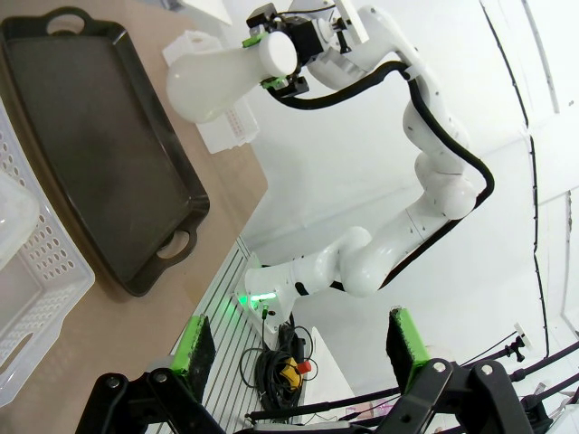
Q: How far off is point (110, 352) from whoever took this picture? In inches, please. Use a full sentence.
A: Point (110, 352) sits 12.0 inches from the camera.
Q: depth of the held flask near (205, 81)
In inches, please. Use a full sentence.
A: In this image, the depth of the held flask near (205, 81) is roughly 14.7 inches.
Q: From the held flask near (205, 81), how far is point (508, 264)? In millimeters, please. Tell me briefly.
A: Straight-line distance, the held flask near (205, 81) to point (508, 264): 1949 millimeters.
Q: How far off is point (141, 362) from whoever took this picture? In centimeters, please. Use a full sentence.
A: Seen from the camera, point (141, 362) lies at a depth of 33.8 centimeters.
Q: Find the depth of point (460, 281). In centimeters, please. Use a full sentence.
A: Point (460, 281) sits 173.1 centimeters from the camera.
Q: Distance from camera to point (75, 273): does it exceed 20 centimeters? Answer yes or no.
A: yes
